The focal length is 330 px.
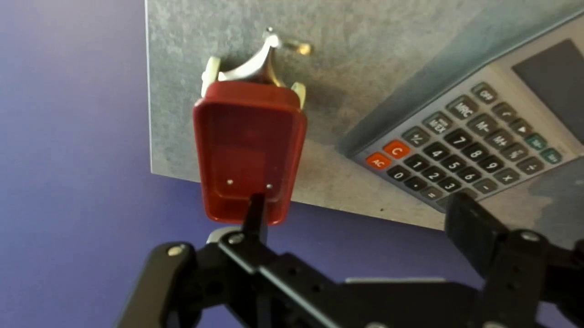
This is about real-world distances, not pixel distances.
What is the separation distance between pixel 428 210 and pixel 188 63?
0.668ft

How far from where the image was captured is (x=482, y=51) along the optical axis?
16.3cm

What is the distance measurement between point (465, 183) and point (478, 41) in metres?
0.10

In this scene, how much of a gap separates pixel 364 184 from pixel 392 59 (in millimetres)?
99

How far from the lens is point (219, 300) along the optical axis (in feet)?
0.39

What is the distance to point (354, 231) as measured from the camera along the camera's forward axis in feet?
0.94

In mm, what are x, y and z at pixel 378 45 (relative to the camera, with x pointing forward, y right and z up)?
(161, 41, 58)

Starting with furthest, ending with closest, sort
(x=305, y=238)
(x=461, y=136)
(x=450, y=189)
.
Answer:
1. (x=305, y=238)
2. (x=450, y=189)
3. (x=461, y=136)

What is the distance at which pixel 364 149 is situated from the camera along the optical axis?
7.82 inches

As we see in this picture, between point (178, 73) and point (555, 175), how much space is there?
253 millimetres

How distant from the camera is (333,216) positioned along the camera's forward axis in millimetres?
278

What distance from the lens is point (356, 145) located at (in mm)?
211

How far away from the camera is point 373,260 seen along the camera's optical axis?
0.31 meters

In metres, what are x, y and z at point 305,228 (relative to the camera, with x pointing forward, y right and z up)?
(0.286, 0.010, -0.054)

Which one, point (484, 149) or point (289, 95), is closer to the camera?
point (289, 95)

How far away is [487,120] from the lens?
0.17m

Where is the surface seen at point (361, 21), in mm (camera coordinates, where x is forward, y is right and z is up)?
(153, 31, 66)

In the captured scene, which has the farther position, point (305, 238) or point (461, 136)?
point (305, 238)

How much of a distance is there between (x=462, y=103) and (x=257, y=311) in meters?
0.14

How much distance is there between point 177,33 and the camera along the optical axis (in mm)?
159

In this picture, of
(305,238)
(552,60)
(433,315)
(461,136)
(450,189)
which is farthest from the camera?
(305,238)

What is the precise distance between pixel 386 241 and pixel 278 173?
6.27 inches

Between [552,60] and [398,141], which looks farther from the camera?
[398,141]
